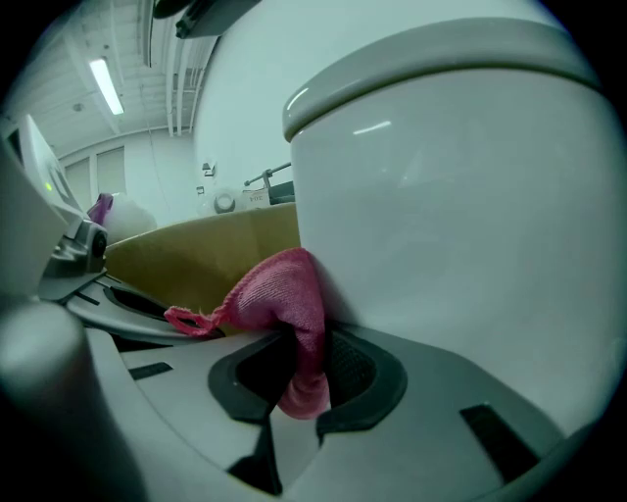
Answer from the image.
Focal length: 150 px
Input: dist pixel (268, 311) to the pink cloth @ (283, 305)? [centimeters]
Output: 1.3 cm.
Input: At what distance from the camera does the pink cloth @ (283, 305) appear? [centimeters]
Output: 8.8 cm.
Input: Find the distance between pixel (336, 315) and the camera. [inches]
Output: 4.1 in.
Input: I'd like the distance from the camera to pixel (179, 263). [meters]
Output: 0.131 m.
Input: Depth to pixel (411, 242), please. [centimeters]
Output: 5.1 cm.
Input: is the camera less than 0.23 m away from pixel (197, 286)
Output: Yes.
